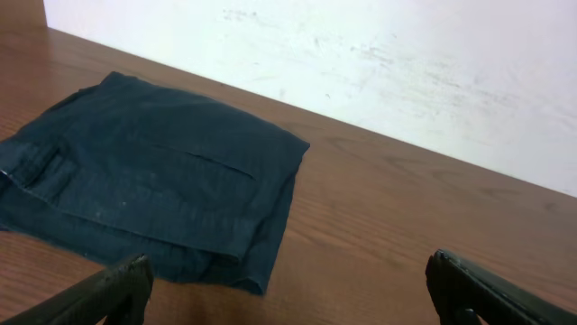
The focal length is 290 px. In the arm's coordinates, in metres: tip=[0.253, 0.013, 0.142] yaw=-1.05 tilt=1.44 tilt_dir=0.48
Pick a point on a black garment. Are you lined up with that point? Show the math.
Black garment: pixel (149, 171)
Where the gripper would land if it went straight down: below the image
Offset right in the image: about -0.102 m
Offset up in the image: about 0.159 m
Image right, in the arm's axes = (cos(yaw), sin(yaw)) = (cos(-1.05), sin(-1.05)) = (0.498, -0.867)
Image up, in the arm's axes = (-sin(yaw), cos(yaw)) = (0.867, 0.498)
Move = offset right * image right + offset up * image up = -0.102 * (0.498, -0.867) + 0.159 * (0.867, 0.498) = (0.087, 0.168) m
Target = tip + move = (0.253, 0.013) + (0.087, 0.168) = (0.340, 0.181) m
Distance to move = sqrt(0.087^2 + 0.168^2) = 0.189 m
Lined up (within 0.02 m)? 0.189 >= 0.02, so no
